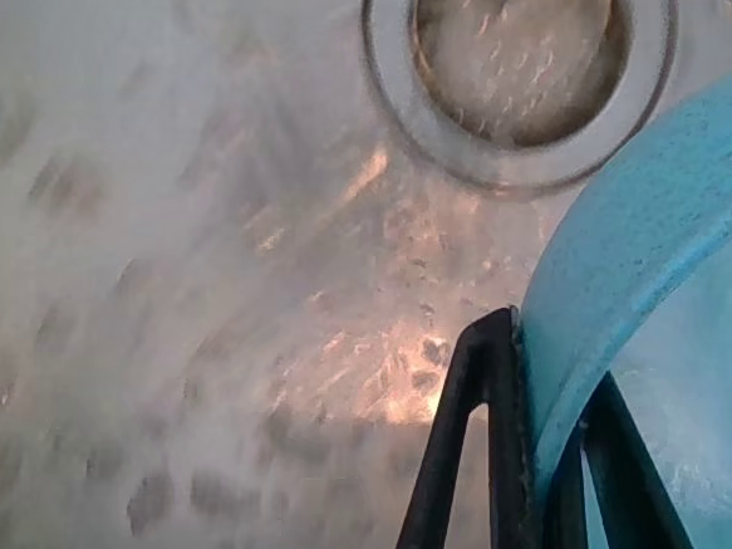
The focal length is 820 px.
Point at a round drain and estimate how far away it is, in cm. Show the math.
Position in the image: (519, 0)
Opposite edges: (368, 50), (669, 50)
Span in the image = 669 − 368 = 301 px
Physical span ≈ 11.6 cm
Distance = focal length × physical span ÷ span in the image = 820 × 11.6 ÷ 301 = 31.6 cm
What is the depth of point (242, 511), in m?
0.32
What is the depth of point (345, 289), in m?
0.31
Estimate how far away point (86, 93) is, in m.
0.27
